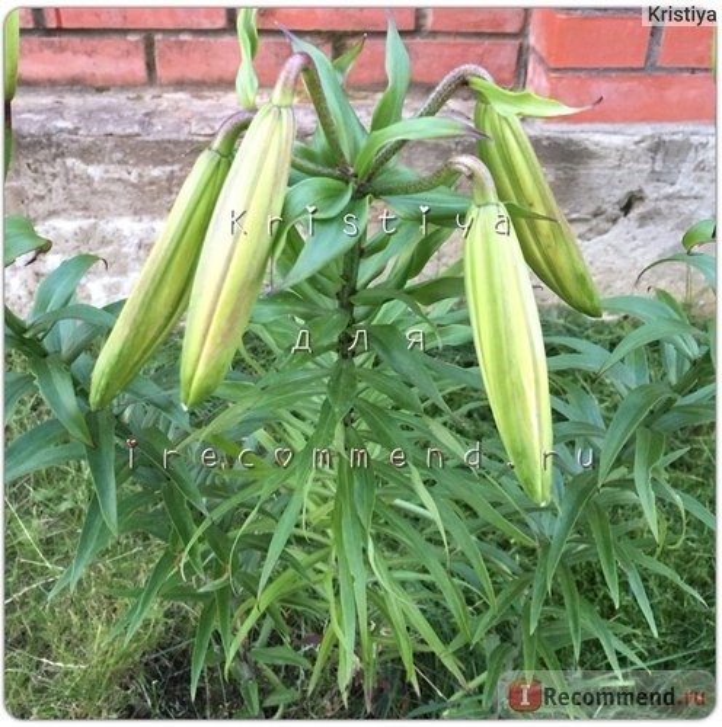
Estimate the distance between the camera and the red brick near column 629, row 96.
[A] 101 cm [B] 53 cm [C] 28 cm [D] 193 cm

D

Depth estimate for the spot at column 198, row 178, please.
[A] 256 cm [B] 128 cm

B

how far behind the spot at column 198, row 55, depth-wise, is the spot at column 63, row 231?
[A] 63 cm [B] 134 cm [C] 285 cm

A

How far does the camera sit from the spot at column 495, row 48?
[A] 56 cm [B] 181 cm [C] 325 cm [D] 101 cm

B

